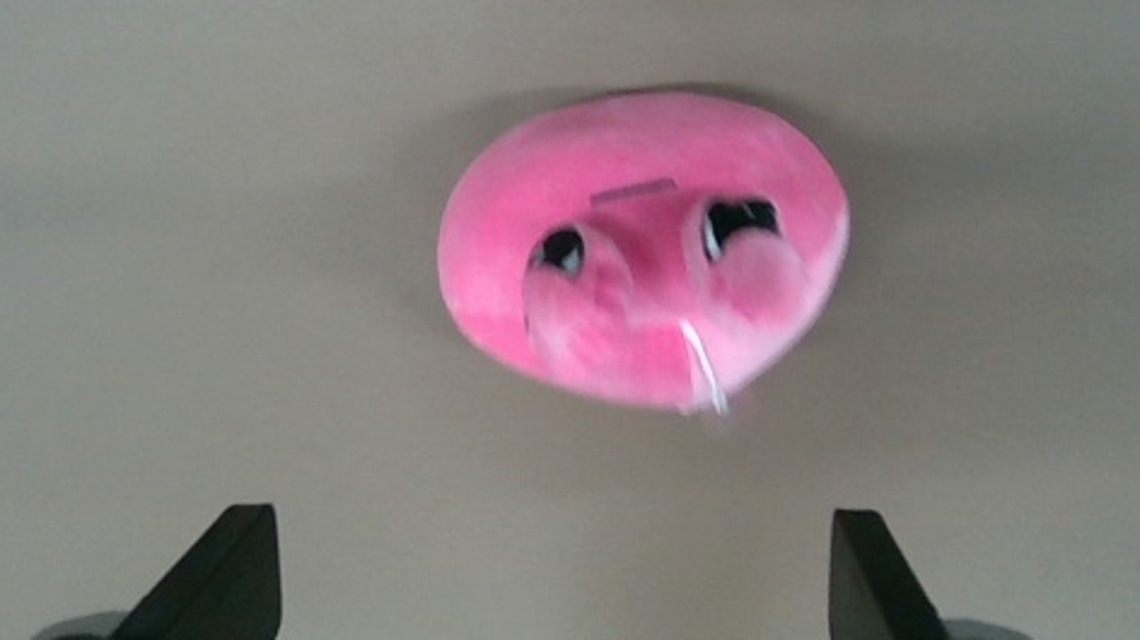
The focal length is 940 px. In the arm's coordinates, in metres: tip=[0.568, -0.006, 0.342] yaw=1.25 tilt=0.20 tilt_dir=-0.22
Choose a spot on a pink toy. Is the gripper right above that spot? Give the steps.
Pink toy: at (641, 247)
Where the gripper would land: (574, 237)
Offset right in the image ≈ 0.025 m
Offset up in the image ≈ -0.010 m
Image right, in the arm's axes = (cos(yaw), sin(yaw)) = (cos(1.25), sin(1.25)) = (0.315, 0.949)
Image up, in the arm's axes = (-sin(yaw), cos(yaw)) = (-0.949, 0.315)
Move = offset right × image right + offset up × image up = 0.025 × (0.315, 0.949) + (-0.010) × (-0.949, 0.315) = (0.017, 0.021) m
Goal = tip + move = (0.568, -0.006) + (0.017, 0.021) = (0.585, 0.015) m
Length of the move = √(0.017² + 0.021²) = 0.027 m
Lined up (within 0.02 m)? 0.027 ≥ 0.02, so no
